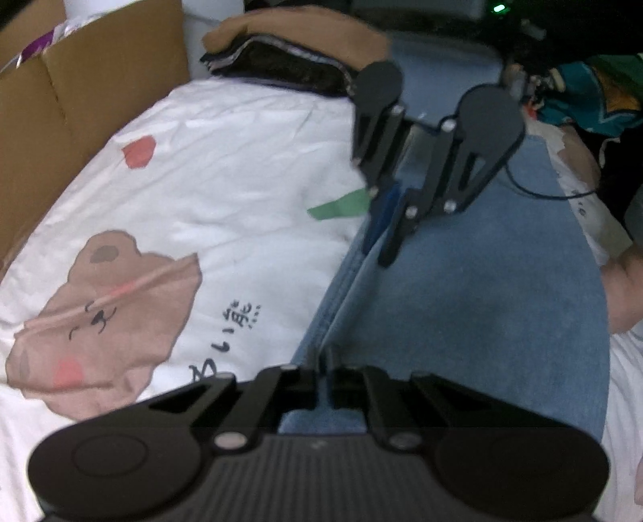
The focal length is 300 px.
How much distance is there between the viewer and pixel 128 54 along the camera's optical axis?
0.987 feet

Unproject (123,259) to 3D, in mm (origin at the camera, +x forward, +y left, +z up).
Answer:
(236, 185, 14)

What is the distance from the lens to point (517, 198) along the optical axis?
0.288 metres

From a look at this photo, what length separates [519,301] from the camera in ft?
0.716

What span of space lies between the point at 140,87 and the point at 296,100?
0.891 ft

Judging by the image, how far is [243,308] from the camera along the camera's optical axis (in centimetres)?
21.5

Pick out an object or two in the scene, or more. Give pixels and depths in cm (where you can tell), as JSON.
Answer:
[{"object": "brown bear", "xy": [105, 313], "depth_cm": 20.6}, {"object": "white sheet", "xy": [225, 161], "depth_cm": 30.2}, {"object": "cardboard box wall", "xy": [80, 121]}, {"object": "blue denim garment", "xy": [462, 313], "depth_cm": 21.3}]

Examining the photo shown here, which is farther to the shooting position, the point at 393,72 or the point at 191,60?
the point at 191,60

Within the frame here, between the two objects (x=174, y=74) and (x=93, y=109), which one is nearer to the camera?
(x=93, y=109)

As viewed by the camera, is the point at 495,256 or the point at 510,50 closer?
the point at 510,50

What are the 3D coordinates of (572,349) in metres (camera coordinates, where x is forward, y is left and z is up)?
(0.189, -0.220, -0.066)

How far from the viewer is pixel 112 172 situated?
0.303 metres

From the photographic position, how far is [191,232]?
25.2 centimetres

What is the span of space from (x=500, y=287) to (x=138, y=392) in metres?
0.299

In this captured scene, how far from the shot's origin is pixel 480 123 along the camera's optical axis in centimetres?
14.2

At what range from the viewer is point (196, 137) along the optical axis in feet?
1.071

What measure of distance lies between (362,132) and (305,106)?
8.20 inches

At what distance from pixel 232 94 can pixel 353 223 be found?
0.305m
